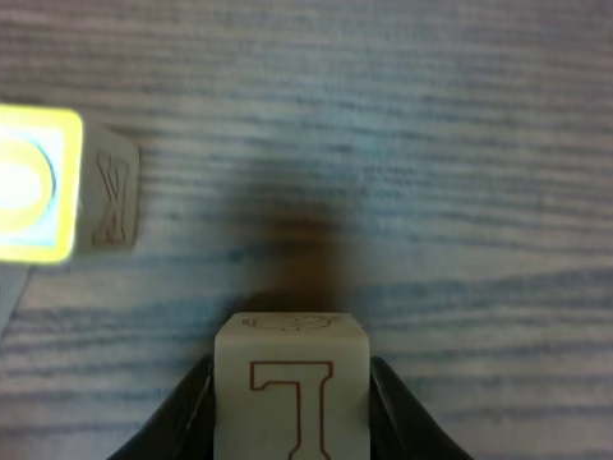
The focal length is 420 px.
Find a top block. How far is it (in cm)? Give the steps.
Position in the image: (32, 202)
Endpoints: (28, 261), (39, 107)
Apparent size = √((39 − 28)² + (261 − 107)²) = 154 px
Real size ≈ 3.0 cm
Depth = focal length × real size ÷ apparent size = 420 × 3.0 ÷ 154 = 8.2 cm
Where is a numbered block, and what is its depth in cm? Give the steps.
Position in the image: (290, 372)
Endpoints: (215, 386), (368, 386)
Apparent size = 368 − 215 = 153 px
Real size ≈ 3.0 cm
Depth = focal length × real size ÷ apparent size = 420 × 3.0 ÷ 153 = 8.2 cm
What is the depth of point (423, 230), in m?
0.109
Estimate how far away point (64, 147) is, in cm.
8.0
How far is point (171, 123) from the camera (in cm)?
11.0
